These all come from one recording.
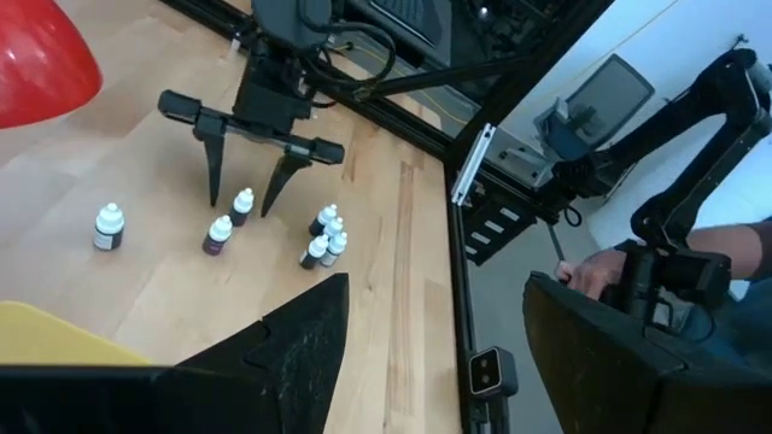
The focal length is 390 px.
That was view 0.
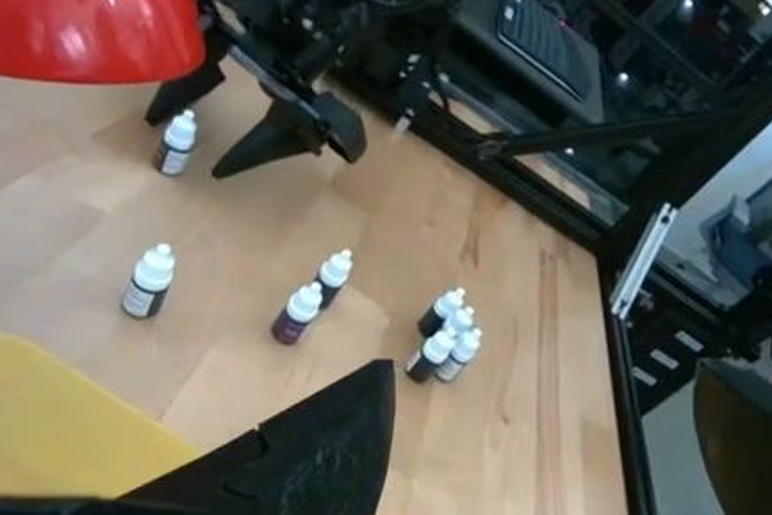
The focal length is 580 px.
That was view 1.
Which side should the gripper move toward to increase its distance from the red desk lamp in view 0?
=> right
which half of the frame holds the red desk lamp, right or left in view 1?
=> left
